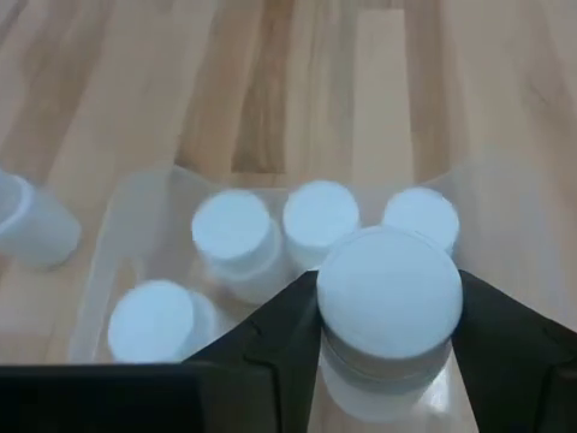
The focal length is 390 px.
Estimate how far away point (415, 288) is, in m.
0.093
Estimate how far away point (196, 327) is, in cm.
15.8
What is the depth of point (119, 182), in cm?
27.0
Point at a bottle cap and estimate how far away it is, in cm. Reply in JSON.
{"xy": [420, 211], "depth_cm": 17.9}
